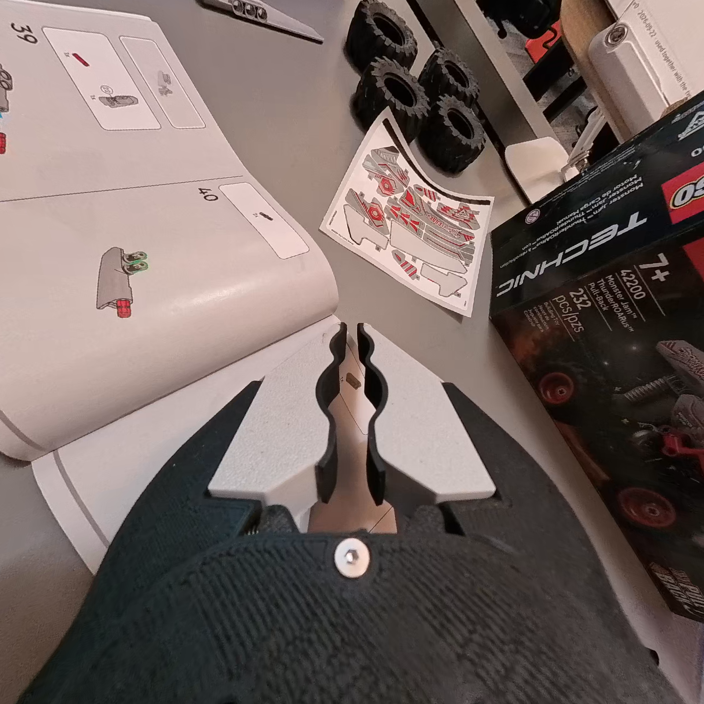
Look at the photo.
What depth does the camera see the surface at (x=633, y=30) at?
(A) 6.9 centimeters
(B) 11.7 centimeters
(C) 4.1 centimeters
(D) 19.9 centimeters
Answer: D
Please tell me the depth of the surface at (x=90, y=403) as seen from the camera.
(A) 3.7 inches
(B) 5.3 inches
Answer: A
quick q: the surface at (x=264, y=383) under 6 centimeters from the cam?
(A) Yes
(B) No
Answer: B
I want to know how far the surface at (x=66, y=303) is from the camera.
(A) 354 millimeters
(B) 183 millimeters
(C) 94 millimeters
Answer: C
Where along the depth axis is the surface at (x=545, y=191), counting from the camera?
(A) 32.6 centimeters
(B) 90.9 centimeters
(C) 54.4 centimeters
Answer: A
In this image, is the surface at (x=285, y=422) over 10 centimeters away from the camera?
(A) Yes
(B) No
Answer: B
